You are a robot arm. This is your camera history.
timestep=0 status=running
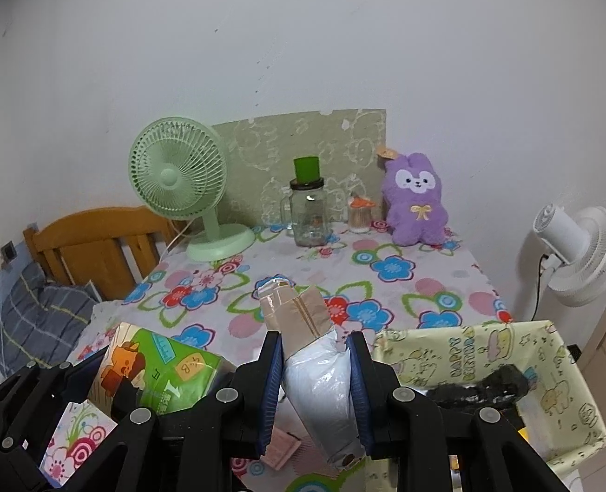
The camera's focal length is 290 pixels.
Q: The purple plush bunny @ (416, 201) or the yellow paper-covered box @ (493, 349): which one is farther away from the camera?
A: The purple plush bunny, by depth.
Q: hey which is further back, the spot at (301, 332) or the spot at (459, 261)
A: Looks like the spot at (459, 261).
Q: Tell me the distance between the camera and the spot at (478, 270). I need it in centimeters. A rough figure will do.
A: Around 46 cm.
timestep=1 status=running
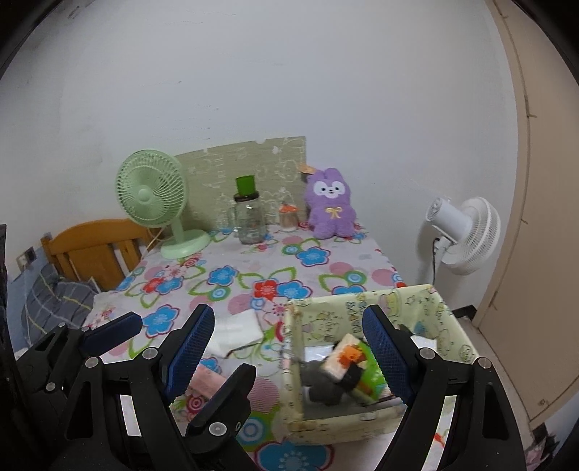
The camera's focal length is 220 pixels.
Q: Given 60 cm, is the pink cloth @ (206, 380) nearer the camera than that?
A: yes
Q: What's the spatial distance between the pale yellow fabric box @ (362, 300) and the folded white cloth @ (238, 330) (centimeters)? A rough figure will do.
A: Approximately 19 cm.
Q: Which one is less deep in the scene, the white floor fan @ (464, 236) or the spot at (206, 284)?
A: That's the spot at (206, 284).
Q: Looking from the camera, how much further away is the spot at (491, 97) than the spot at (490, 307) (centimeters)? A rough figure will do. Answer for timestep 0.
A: I'd say 15 cm.
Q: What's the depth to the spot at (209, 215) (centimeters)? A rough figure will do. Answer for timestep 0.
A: The depth is 64 cm.
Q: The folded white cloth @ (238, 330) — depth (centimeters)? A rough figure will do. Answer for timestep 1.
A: Somewhere near 32 cm.
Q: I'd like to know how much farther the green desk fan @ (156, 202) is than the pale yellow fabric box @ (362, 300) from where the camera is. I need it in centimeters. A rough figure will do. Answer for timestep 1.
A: Around 22 cm deeper.
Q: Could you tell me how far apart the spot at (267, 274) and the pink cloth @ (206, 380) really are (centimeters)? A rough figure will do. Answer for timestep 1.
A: I'd say 27 cm.
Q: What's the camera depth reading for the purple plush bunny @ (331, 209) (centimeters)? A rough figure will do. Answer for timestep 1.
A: Looks like 59 cm.
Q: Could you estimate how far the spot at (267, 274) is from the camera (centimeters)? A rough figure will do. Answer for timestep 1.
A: I'd estimate 49 cm.
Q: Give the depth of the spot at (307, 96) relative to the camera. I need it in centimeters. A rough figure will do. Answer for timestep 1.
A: Somewhere near 56 cm.
